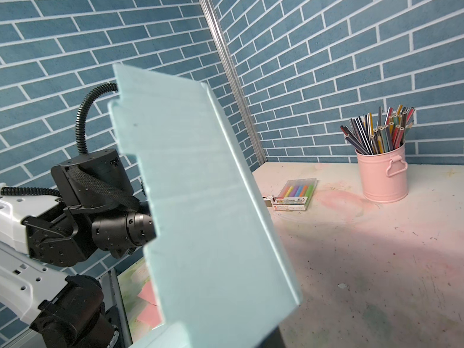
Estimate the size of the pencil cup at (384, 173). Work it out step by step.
True size ≈ 11.4 cm
Edges: (381, 153), (389, 202)
Apparent size = √((389 − 381)² + (202 − 153)²) = 50 px
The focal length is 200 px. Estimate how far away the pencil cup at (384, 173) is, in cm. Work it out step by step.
Depth = focal length × true size ÷ apparent size = 200 × 11.4 ÷ 50 = 45.6 cm
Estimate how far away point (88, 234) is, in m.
0.269
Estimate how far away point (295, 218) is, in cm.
53.3
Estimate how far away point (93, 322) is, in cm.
37.6
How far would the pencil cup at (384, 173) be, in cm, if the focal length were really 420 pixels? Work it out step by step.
Depth = focal length × true size ÷ apparent size = 420 × 11.4 ÷ 50 = 95.8 cm
